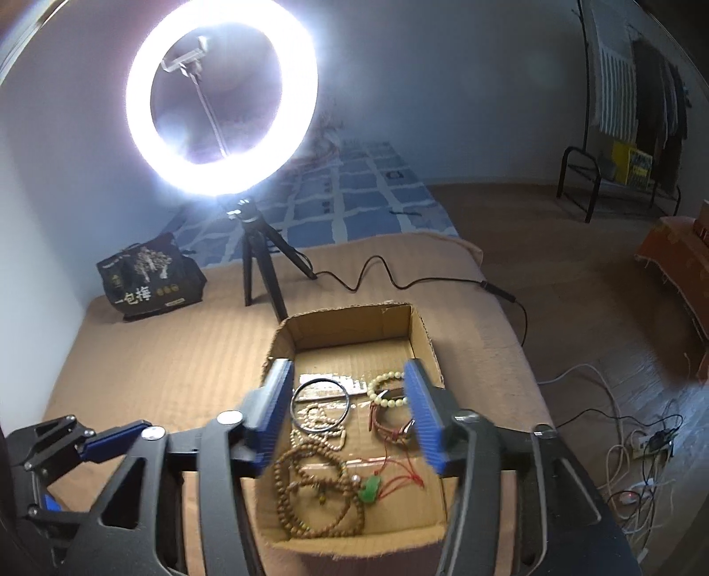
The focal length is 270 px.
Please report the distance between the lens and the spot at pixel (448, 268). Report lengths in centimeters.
Somewhere near 45.8 cm.
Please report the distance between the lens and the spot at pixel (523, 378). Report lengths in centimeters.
Somewhere near 28.8 cm.
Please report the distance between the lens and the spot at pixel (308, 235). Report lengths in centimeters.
Somewhere near 62.8 cm.
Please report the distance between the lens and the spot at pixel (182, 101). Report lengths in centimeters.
Somewhere near 21.6 cm.
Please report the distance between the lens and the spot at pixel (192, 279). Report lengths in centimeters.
Somewhere near 46.9 cm.
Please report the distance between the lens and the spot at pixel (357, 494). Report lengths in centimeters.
Somewhere near 21.2 cm.
